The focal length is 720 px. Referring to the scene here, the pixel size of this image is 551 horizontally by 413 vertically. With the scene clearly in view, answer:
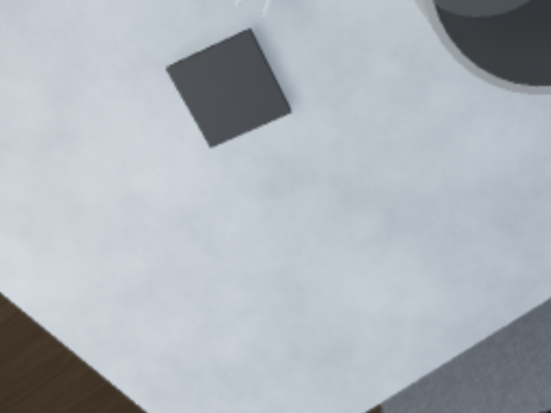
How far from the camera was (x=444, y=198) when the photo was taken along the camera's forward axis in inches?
15.13

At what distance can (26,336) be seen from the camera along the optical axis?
5.261ft

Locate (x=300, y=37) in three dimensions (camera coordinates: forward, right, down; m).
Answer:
(0.349, 0.012, -0.082)

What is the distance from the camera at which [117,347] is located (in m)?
0.44

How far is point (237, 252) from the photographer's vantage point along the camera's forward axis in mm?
406

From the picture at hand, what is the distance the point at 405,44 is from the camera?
348mm

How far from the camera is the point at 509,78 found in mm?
241

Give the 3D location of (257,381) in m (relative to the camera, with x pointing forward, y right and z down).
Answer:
(0.447, -0.011, 0.108)

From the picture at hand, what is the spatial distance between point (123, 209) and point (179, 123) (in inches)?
2.37

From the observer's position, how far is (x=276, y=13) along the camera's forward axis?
0.34 meters

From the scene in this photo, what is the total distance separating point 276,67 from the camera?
35.7 centimetres

